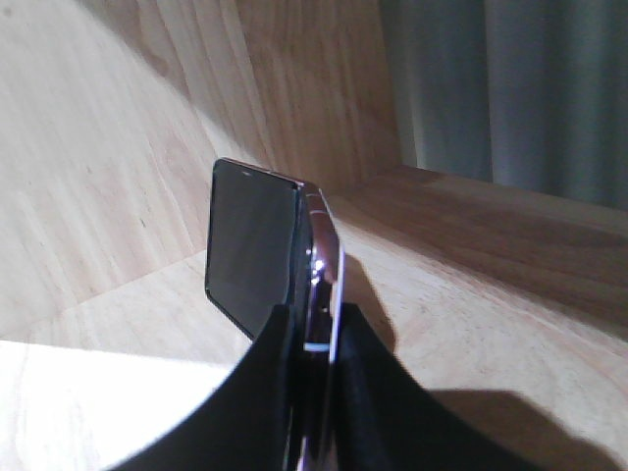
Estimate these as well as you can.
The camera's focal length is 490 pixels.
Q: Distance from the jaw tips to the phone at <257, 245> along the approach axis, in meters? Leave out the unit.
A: 0.086
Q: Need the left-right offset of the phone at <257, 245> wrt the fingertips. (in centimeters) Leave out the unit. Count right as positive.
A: -2.4
